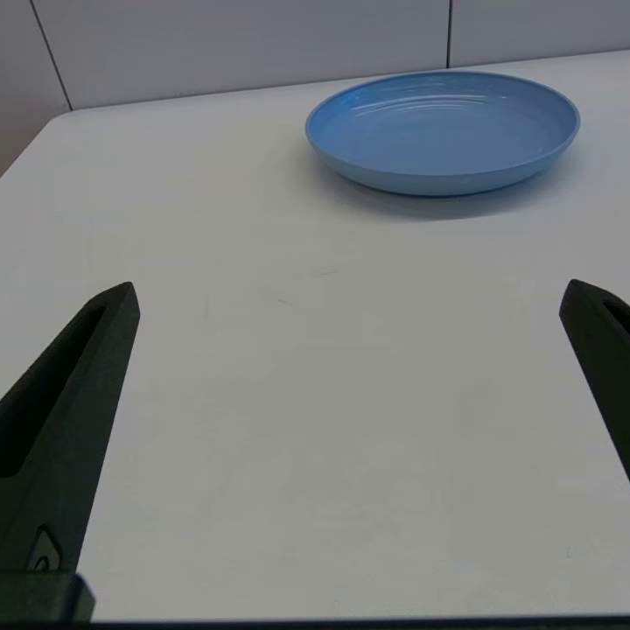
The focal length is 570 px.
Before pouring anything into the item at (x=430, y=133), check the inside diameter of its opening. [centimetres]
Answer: 18.9
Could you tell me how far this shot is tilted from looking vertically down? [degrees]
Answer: 50
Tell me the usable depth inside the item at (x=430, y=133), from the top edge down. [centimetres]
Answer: 2.1
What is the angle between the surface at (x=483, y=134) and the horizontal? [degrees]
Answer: 1
